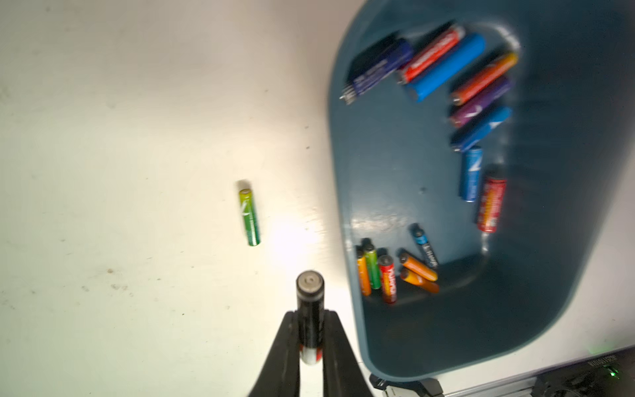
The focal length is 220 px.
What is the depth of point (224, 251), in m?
0.185
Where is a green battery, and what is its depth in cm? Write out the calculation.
Location: (249, 217)
Edges: (244, 188), (254, 246)
Size in pixels = sqrt((254 - 244)**2 + (246 - 188)**2) = 59 px
Physical size ~ 4.4 cm
Depth = focal length * physical size / size in pixels = 220 * 4.4 / 59 = 16.4 cm
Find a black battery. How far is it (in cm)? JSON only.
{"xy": [309, 292], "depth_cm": 7.4}
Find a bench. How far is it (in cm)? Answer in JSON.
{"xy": [120, 137], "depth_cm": 14.3}
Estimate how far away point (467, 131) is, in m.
0.167
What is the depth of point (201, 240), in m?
0.178
